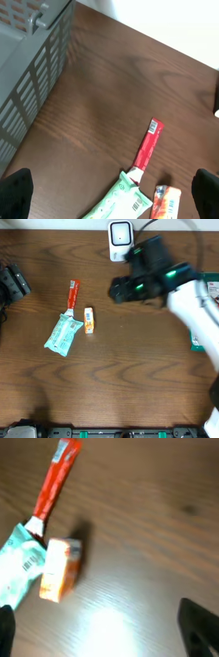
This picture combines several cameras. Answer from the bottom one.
- Let me know the depth of the small orange box at pixel x=61, y=569. (Unit: mm) Answer in JSON.
- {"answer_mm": 232}
- How long is the small orange box at pixel x=61, y=569 from one end to the other? (Unit: mm) Answer in JSON.
- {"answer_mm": 79}
